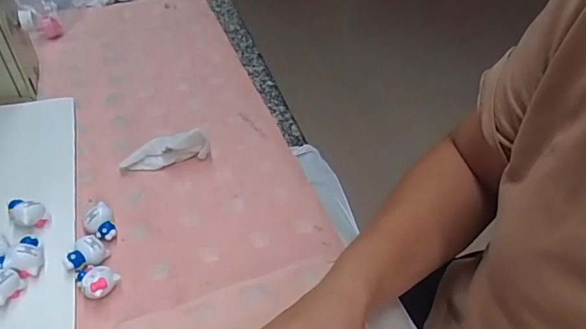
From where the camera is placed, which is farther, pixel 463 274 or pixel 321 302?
pixel 463 274

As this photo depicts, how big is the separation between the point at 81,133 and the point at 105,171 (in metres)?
0.068

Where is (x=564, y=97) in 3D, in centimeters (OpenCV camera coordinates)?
(15.9, -3.9, 26.9)

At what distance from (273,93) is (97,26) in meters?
0.316

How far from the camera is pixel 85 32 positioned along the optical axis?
674 mm

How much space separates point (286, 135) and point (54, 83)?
0.303 meters

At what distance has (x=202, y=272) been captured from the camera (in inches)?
14.98

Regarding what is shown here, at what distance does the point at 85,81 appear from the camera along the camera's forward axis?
577 mm

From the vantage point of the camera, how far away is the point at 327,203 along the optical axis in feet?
1.454

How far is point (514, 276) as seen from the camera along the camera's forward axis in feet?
0.937

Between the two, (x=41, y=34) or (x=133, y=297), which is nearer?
(x=133, y=297)

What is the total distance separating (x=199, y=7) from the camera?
0.747 metres

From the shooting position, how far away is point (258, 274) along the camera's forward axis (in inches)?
14.88

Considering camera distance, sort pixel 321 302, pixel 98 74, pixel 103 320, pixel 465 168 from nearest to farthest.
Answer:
1. pixel 321 302
2. pixel 103 320
3. pixel 465 168
4. pixel 98 74

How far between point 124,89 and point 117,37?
13.0 cm

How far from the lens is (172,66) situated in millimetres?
611

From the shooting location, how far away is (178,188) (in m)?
0.448

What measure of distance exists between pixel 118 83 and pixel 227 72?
13.7cm

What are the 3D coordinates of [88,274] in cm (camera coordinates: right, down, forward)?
(-16.0, 8.6, 35.8)

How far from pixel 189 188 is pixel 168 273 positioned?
0.095 meters

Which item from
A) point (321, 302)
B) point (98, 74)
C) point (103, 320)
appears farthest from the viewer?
point (98, 74)

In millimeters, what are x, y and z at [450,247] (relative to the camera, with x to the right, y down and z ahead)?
(133, 70, 386)
